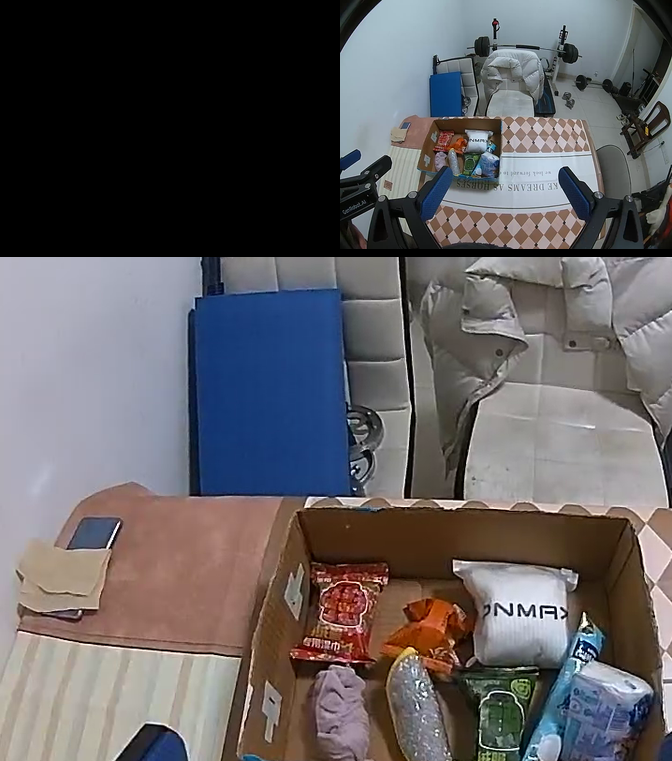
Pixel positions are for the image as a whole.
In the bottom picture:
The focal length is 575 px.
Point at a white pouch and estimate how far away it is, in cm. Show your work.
Pixel: (521, 616)
Edge pixels: (510, 665), (516, 563)
Apparent size = √((516 - 510)² + (665 - 563)²) = 102 px
Actual size ≈ 10.0 cm
Depth = focal length · actual size / apparent size = 575 · 10.0 / 102 = 56.4 cm
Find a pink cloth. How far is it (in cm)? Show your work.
Pixel: (342, 717)
Edge pixels: (313, 723), (368, 715)
Apparent size = √((368 - 313)² + (723 - 715)²) = 56 px
Actual size ≈ 5.0 cm
Depth = focal length · actual size / apparent size = 575 · 5.0 / 56 = 51.3 cm
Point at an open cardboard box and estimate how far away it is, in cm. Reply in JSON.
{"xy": [643, 609], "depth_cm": 47.8}
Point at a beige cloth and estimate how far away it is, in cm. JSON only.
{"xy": [63, 572], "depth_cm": 62.1}
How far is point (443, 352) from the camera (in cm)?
123.4
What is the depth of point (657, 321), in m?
1.051
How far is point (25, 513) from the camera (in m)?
0.598
